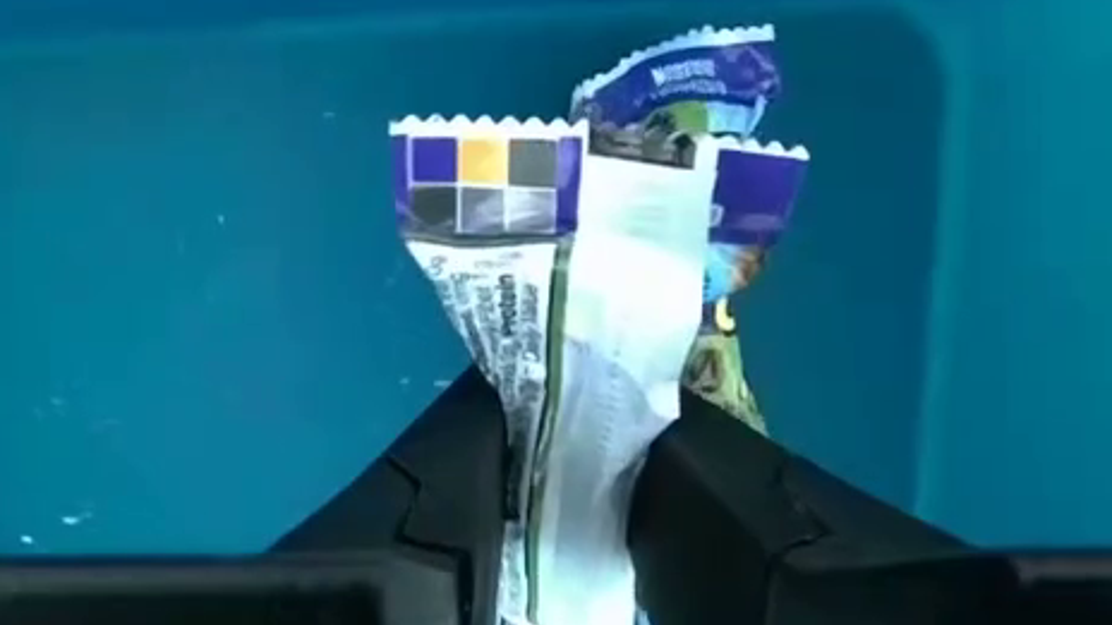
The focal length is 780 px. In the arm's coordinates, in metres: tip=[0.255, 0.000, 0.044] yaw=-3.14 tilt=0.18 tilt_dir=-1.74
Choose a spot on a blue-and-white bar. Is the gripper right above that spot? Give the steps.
Blue-and-white bar: pixel (605, 322)
Where the gripper would land: (550, 379)
Error right in the image: about 0.003 m
Error up in the image: about 0.015 m
Image right, in the arm's axes = (cos(yaw), sin(yaw)) = (cos(-3.14), sin(-3.14)) = (-1.000, -0.002)
Image up, in the arm's axes = (-sin(yaw), cos(yaw)) = (0.002, -1.000)
Move = error right * image right + error up * image up = 0.003 * (-1.000, -0.002) + 0.015 * (0.002, -1.000) = (-0.003, -0.015) m
Goal = tip + move = (0.255, 0.000) + (-0.003, -0.015) = (0.252, -0.015) m
Length of the move = sqrt((-0.003)^2 + (-0.015)^2) = 0.015 m
Lined up (within 0.02 m)? 0.015 < 0.02, so yes
